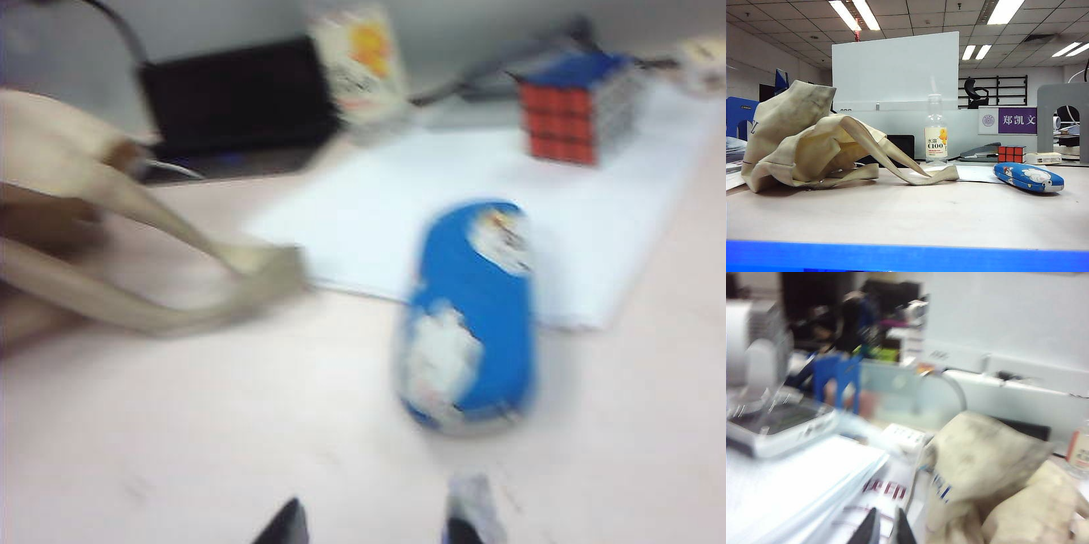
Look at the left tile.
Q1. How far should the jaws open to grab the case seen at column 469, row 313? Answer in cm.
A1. 6.3cm

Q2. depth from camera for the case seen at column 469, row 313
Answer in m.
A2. 0.272m

